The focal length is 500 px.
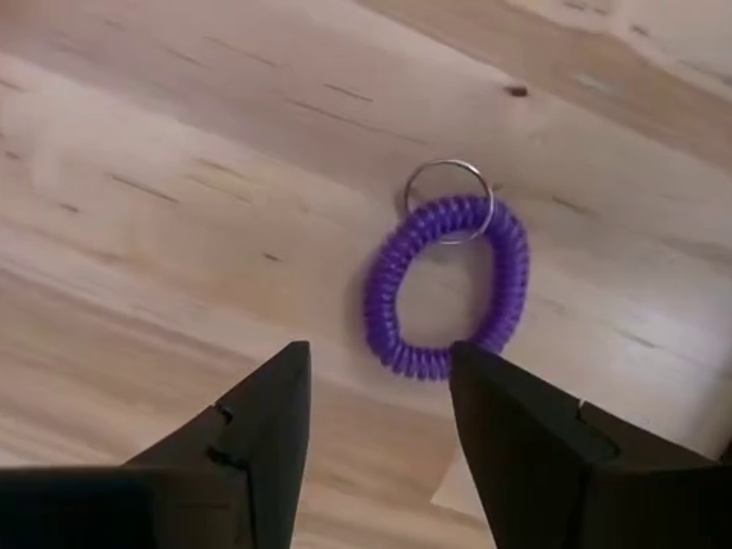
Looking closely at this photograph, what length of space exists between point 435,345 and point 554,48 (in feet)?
0.305

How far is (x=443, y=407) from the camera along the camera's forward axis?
6.64 inches

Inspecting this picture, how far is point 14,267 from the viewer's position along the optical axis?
0.140 m

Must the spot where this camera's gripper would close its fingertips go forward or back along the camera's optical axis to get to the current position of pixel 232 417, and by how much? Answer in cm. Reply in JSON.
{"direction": "back", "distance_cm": 4.1}

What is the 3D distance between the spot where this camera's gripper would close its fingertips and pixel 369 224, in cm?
4.9

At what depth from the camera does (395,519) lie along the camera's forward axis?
7.04 inches

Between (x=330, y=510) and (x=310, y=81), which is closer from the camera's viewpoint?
(x=310, y=81)

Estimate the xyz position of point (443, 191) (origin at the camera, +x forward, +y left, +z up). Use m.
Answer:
(0.144, -0.022, 0.024)

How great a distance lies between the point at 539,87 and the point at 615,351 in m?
0.091

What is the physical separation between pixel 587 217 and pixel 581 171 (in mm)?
14

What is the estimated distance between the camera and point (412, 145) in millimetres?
139

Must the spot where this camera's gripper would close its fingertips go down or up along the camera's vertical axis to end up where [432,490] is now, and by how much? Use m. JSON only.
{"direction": "down", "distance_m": 0.058}

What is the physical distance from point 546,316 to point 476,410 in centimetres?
8.3

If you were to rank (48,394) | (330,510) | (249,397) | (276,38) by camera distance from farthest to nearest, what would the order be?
(330,510), (48,394), (276,38), (249,397)

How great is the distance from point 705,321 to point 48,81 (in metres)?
0.212

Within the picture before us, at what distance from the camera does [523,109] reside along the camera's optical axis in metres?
0.141

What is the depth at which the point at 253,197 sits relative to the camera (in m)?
0.140

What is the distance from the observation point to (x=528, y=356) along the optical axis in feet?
0.546

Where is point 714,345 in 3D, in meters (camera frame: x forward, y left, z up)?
(0.173, -0.118, -0.024)

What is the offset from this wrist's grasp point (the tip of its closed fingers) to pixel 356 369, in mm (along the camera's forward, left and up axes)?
(52, 8, -12)

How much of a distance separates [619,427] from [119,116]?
133mm

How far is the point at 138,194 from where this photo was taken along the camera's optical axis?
137 millimetres

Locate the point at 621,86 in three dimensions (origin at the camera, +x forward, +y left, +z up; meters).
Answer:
(0.146, -0.073, 0.054)

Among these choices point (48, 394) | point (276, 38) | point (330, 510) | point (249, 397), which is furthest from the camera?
point (330, 510)

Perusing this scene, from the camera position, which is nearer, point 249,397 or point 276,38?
point 249,397

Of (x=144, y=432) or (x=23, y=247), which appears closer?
(x=23, y=247)

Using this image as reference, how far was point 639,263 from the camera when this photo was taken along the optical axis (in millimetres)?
162
